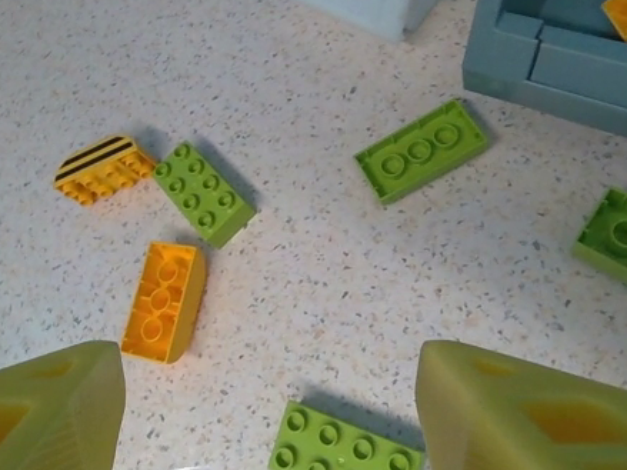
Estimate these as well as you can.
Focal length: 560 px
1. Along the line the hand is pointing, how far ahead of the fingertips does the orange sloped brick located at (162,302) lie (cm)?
17.9 cm in the pointing direction.
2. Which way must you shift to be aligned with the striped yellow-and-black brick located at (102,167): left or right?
left
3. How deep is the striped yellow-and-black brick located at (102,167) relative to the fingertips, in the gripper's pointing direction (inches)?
Roughly 9.7 in ahead of the tips.
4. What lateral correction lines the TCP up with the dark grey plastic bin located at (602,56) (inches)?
Something like 5.6 in to the right.
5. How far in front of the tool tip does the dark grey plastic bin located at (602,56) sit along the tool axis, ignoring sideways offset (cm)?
16.4 cm more.
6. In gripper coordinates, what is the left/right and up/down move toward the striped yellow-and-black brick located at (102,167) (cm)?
It's 10.2 cm to the left and 8.7 cm down in the gripper's frame.
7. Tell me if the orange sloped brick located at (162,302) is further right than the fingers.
No
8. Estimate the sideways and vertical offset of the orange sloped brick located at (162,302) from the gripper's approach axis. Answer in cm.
Aligning the claw with the orange sloped brick located at (162,302) in the gripper frame takes 5.8 cm to the left and 13.8 cm down.
